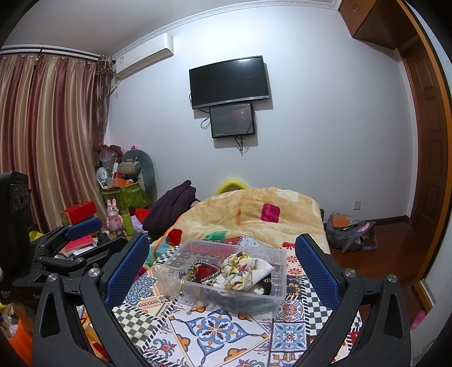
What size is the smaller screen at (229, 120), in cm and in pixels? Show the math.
Actual size ≈ 40.1 cm
Opposite edges: (209, 122), (255, 118)
Size in pixels = √((255 - 209)² + (122 - 118)²) = 46 px
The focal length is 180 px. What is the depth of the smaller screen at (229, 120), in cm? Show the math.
Depth = focal length · actual size / size in pixels = 180 · 40.1 / 46 = 156.9 cm
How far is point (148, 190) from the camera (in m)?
1.770
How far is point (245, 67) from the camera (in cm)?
126.6
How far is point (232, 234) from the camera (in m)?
0.649
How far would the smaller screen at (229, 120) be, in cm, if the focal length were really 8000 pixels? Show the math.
Depth = focal length · actual size / size in pixels = 8000 · 40.1 / 46 = 6973.9 cm
